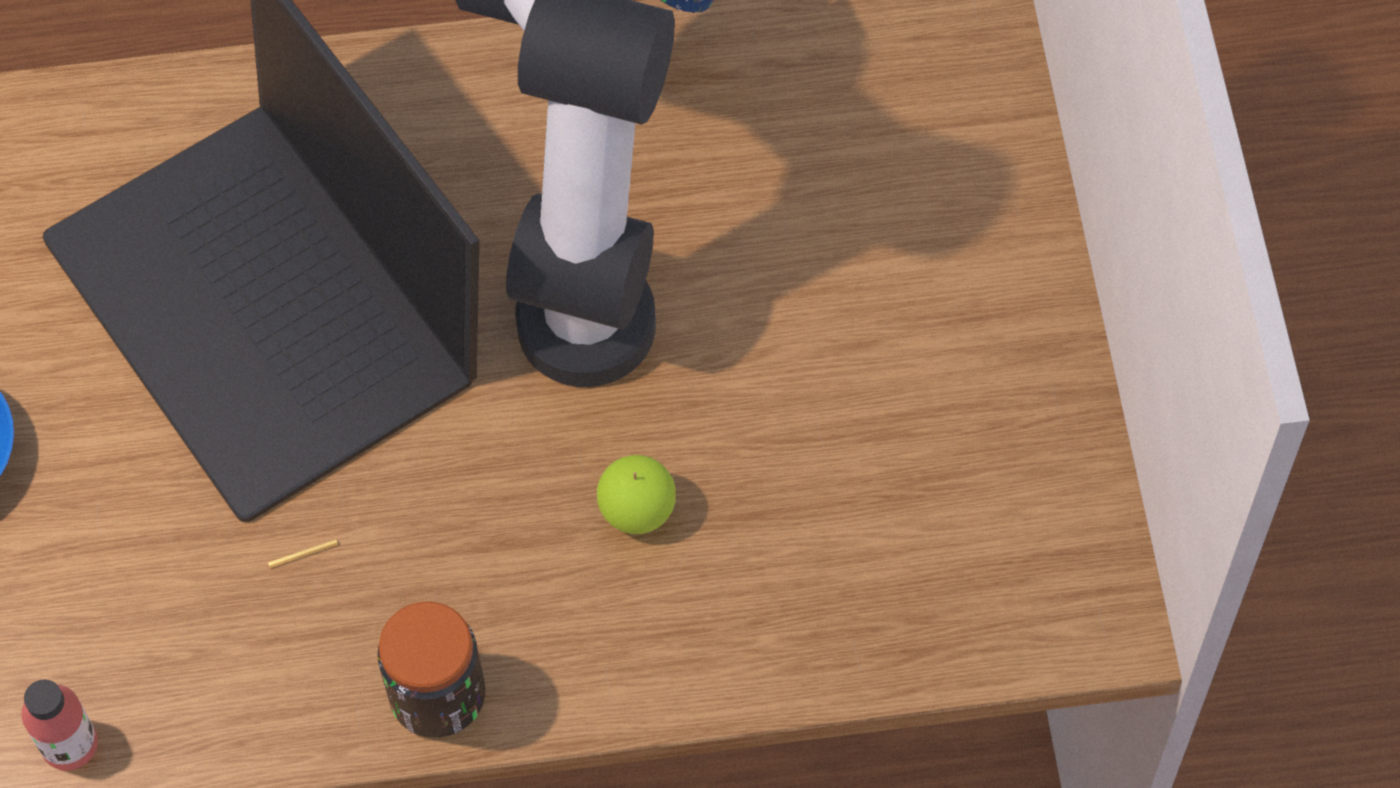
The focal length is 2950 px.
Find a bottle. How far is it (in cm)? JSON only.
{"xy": [58, 725], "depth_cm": 237.2}
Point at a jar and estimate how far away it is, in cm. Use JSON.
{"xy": [431, 669], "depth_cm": 235.9}
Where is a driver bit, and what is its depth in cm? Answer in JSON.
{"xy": [302, 553], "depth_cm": 252.5}
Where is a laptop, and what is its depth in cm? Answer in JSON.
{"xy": [284, 278], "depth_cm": 264.3}
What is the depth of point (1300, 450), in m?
3.371
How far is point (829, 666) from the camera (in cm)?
247.6
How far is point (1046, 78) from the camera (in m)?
2.745
